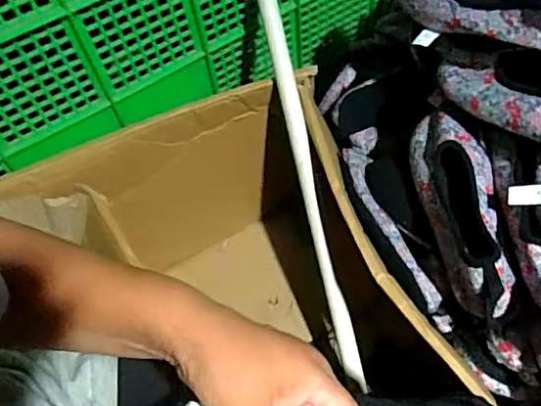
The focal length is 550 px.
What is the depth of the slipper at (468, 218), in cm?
59.8
